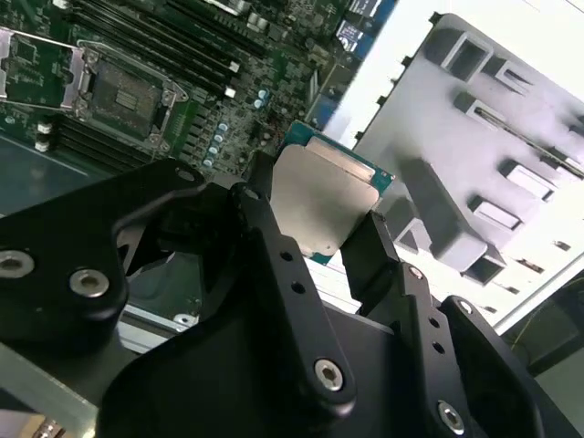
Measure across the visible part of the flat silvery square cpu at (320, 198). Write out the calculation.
Real size ≈ 4.1 cm
Edge pixels: (273, 170), (359, 222)
Size in pixels = √((359 - 273)² + (222 - 170)²) = 100 px
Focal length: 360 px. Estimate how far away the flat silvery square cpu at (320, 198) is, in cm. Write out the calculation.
Depth = focal length · real size / size in pixels = 360 · 4.1 / 100 = 14.8 cm
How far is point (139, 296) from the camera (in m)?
0.280
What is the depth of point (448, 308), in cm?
11.1
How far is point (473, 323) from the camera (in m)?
0.104
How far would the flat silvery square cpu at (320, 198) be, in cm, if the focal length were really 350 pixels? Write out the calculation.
Depth = focal length · real size / size in pixels = 350 · 4.1 / 100 = 14.3 cm
